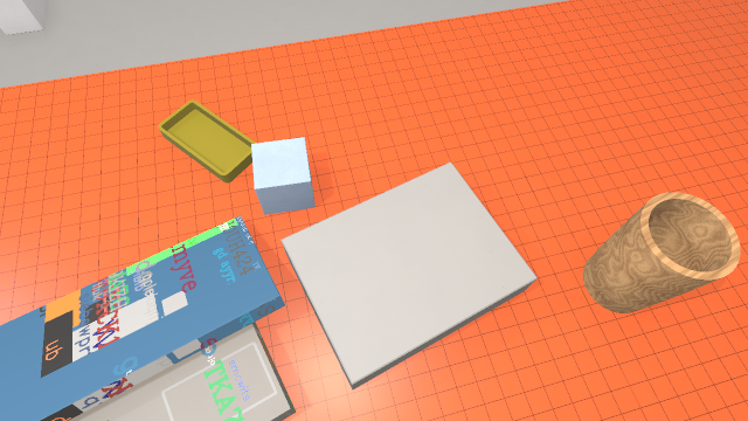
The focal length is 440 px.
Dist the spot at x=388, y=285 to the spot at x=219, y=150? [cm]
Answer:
17.4
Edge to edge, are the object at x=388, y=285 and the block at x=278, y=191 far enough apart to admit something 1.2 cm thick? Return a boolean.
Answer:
true
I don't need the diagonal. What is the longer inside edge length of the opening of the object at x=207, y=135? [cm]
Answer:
6.9
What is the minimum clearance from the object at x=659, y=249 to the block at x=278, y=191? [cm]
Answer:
19.1
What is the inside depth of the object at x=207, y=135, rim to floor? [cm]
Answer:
0.8
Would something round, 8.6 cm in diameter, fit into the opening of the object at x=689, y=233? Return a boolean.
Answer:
false
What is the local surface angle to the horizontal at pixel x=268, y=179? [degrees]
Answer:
0
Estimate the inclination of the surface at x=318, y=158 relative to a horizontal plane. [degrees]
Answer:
0
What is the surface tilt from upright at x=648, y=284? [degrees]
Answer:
2
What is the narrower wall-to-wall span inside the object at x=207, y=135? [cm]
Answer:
3.2
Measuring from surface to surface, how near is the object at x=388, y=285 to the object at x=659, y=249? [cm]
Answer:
4.2
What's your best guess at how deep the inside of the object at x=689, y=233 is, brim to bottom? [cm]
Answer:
7.3
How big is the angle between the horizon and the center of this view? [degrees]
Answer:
62
